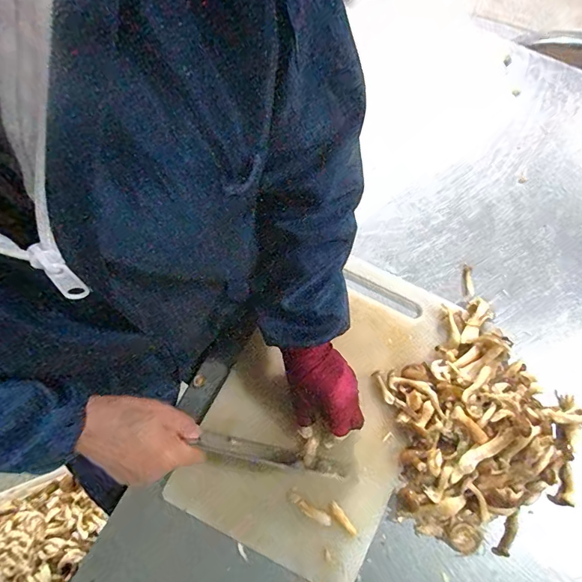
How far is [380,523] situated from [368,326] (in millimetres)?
245

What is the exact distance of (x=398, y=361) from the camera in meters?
0.542

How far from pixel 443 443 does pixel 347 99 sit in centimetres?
39.9

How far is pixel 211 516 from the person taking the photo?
499mm

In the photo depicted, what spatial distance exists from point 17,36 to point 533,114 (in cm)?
75.2

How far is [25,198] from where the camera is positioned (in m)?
0.195

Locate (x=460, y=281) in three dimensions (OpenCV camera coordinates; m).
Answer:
(0.244, -0.013, 0.583)

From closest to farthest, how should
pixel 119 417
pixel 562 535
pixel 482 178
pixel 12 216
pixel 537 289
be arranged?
pixel 12 216
pixel 119 417
pixel 562 535
pixel 537 289
pixel 482 178

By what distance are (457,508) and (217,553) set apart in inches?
11.25

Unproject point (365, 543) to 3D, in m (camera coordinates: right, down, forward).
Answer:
(0.090, 0.300, 0.475)

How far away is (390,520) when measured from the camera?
486mm

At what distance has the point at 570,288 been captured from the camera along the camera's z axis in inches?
22.59

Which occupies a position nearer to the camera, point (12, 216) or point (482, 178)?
point (12, 216)

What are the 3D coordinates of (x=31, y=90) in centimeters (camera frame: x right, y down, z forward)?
(-8.1, -6.3, 14.7)

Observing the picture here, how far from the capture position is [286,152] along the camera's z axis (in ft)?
1.217

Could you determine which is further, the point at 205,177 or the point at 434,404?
the point at 434,404

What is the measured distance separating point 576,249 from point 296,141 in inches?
19.01

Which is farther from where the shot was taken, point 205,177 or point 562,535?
point 562,535

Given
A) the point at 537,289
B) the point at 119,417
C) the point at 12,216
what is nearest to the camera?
the point at 12,216

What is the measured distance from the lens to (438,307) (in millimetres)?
562

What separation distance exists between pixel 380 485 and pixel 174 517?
25.0 centimetres

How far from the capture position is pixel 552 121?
0.685 meters

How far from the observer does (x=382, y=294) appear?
0.581 meters
